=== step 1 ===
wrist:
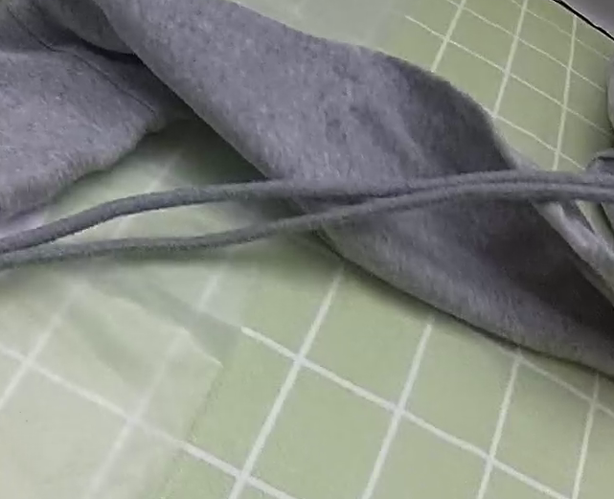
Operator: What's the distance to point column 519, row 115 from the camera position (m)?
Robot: 0.375 meters
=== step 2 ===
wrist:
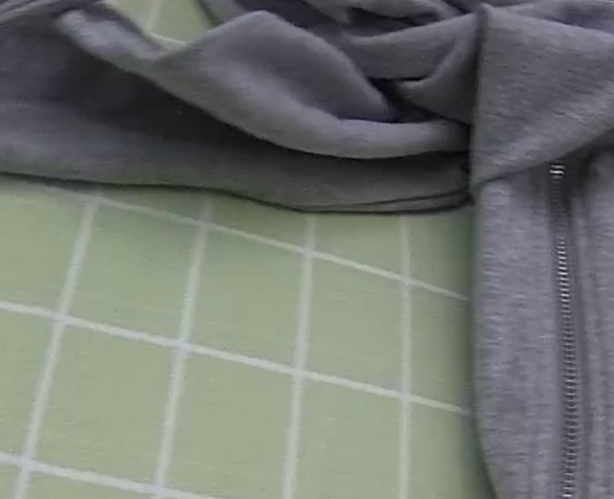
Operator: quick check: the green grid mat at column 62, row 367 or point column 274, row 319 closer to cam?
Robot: the green grid mat at column 62, row 367
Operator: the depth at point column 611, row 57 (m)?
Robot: 0.248 meters
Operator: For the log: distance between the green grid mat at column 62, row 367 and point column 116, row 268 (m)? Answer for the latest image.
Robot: 0.040 meters
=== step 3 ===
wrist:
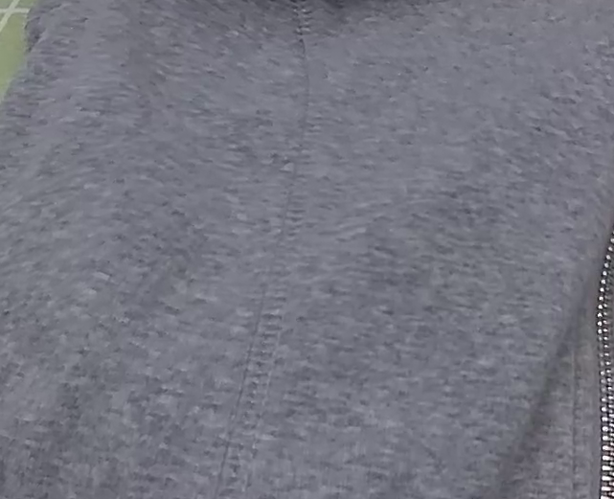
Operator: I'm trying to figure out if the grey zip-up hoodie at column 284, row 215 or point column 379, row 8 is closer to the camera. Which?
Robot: the grey zip-up hoodie at column 284, row 215
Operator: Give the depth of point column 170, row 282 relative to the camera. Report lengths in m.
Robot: 0.156 meters
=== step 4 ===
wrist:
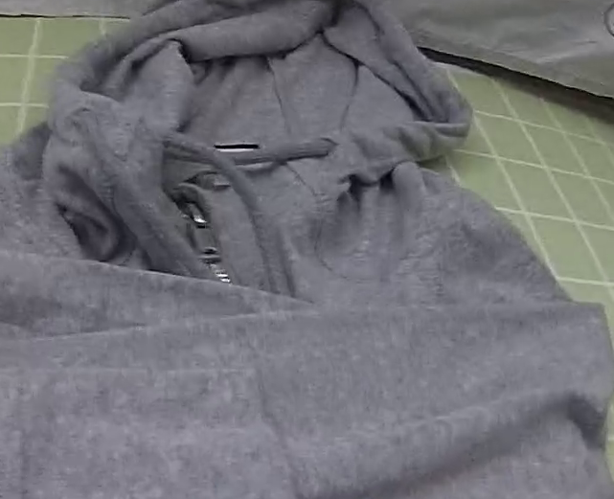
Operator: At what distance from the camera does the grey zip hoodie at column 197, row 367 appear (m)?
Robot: 0.233 meters
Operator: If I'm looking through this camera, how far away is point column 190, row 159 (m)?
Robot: 0.288 meters
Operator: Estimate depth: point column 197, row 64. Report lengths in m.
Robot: 0.375 meters
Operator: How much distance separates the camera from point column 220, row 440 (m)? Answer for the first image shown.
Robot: 0.217 meters
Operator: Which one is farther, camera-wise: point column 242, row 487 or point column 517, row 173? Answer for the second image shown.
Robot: point column 517, row 173
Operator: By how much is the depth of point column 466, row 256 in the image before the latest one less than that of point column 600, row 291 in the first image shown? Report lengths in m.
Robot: 0.118 meters
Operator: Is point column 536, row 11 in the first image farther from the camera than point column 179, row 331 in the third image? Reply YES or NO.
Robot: YES
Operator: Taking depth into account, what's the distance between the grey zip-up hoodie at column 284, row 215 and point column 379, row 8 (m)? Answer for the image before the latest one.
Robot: 0.084 meters
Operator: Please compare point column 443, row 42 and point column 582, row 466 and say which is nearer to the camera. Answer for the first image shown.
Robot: point column 582, row 466
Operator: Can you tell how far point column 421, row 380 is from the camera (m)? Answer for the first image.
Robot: 0.254 meters
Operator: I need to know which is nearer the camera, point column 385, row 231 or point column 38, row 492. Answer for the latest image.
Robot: point column 38, row 492
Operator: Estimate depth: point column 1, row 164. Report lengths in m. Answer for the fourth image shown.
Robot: 0.274 meters
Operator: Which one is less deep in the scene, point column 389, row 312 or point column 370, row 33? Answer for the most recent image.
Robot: point column 389, row 312
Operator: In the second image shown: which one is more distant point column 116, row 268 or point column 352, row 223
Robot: point column 352, row 223
